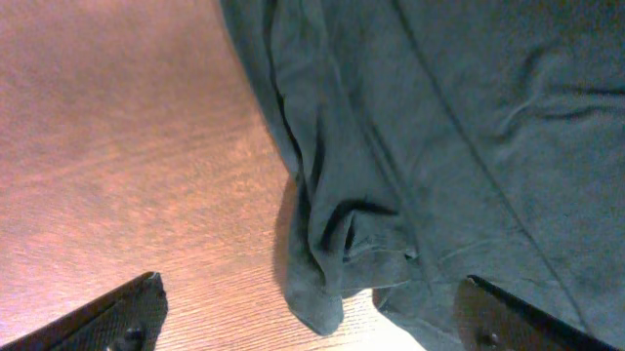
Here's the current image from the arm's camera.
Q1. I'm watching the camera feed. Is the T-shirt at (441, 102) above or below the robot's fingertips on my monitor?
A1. In the image, the T-shirt at (441, 102) is above the robot's fingertips.

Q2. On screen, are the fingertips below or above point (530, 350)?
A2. In the picture, the fingertips are above point (530, 350).

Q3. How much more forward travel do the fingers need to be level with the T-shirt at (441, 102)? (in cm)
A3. 14 centimeters from the fingertips.

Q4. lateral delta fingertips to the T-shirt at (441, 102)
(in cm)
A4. Roughly 9 centimeters right for the T-shirt at (441, 102).

